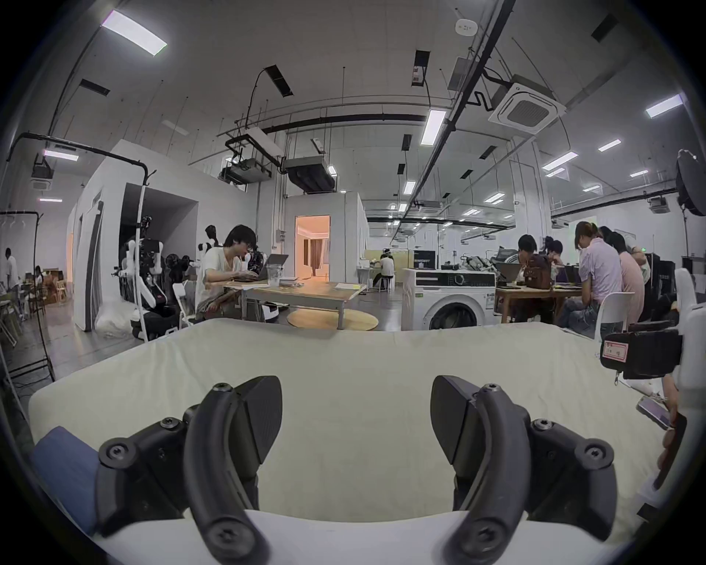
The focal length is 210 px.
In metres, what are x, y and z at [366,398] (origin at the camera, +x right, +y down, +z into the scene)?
(0.030, 0.270, 0.442)

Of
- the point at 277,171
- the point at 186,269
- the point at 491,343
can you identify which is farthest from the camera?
the point at 277,171

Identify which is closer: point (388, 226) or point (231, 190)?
point (231, 190)

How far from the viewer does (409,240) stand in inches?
306.38

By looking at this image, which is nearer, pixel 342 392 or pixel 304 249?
pixel 342 392

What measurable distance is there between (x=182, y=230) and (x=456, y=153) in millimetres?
8978

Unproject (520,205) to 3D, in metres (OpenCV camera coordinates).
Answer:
(5.221, -2.438, 4.919)

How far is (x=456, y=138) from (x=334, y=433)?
789.3 centimetres

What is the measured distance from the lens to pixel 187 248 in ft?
12.257

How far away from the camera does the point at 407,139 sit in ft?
19.528

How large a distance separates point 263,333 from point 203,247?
2.975 m

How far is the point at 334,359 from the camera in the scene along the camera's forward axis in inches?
26.04

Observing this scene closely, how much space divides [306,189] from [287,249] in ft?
6.300

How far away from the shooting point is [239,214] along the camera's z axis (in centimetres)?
511.2

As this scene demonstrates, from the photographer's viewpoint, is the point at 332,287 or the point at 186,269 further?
the point at 186,269

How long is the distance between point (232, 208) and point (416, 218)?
20.945 ft

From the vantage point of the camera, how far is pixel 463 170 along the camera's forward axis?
7.146 metres

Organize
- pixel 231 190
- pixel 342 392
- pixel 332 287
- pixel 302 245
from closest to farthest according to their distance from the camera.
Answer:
pixel 342 392 < pixel 332 287 < pixel 231 190 < pixel 302 245

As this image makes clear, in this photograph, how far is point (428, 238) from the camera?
766.1cm

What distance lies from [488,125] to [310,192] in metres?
5.909

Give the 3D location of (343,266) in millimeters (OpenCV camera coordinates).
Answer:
(-305, -501, 6258)

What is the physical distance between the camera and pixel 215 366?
513 mm

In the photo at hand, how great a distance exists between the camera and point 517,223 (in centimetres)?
513.1
